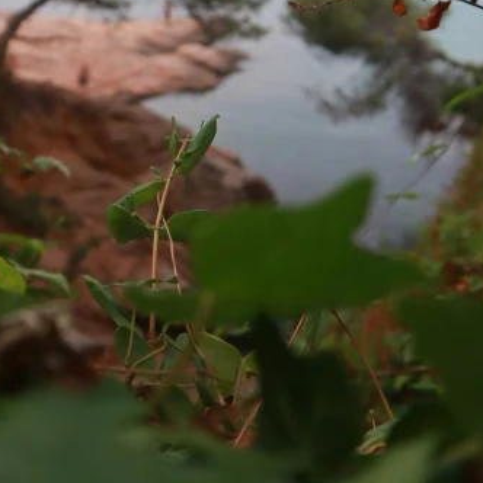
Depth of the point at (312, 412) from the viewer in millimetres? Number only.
674
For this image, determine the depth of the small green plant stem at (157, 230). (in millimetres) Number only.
750
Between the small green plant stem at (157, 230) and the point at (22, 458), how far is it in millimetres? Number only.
166
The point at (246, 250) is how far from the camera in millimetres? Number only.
661
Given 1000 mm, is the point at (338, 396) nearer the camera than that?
yes
